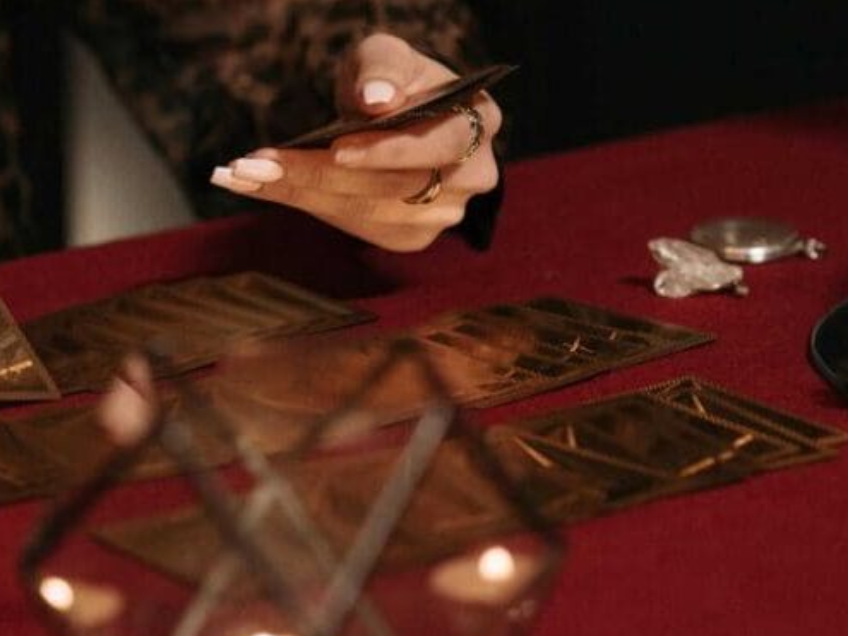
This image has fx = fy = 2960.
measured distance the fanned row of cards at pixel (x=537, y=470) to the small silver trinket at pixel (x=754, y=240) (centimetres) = 27
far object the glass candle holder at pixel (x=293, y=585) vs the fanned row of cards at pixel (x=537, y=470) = fanned row of cards
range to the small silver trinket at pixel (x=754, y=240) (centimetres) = 121
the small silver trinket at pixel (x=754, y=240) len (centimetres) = 5
